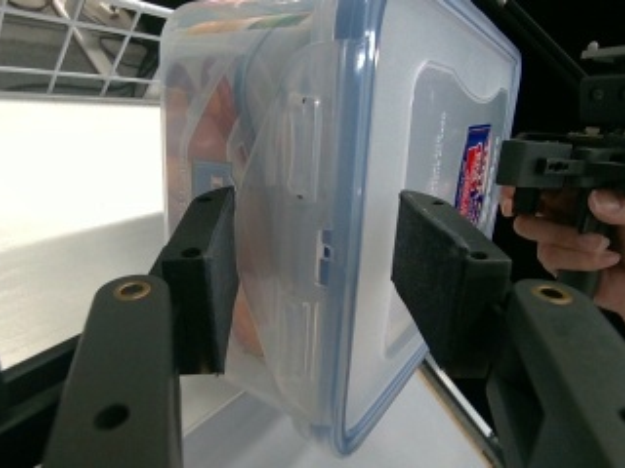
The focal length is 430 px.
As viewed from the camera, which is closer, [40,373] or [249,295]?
[40,373]

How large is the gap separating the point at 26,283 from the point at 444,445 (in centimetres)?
48.2

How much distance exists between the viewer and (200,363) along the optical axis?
3.45 inches

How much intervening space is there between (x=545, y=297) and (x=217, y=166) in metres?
0.110

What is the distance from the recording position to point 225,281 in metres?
0.099

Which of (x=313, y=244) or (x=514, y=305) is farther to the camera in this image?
(x=313, y=244)

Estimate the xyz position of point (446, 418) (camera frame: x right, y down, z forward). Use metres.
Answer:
(0.171, 0.237, 0.552)

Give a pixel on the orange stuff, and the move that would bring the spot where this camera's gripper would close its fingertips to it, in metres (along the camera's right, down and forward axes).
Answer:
[217, 117], offset (-0.031, -0.036, 0.037)

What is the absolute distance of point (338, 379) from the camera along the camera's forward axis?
134 millimetres

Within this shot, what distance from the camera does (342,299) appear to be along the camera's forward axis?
0.413ft

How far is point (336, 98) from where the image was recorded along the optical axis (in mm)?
105

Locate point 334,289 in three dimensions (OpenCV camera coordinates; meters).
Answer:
(0.006, 0.016, 0.124)

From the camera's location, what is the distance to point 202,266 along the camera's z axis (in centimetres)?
8.1

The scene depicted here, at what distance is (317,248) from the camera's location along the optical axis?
0.122 metres

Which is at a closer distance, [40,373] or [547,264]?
[40,373]

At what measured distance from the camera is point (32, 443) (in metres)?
0.061

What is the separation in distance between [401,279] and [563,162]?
6.29 inches

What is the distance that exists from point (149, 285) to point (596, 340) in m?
0.073
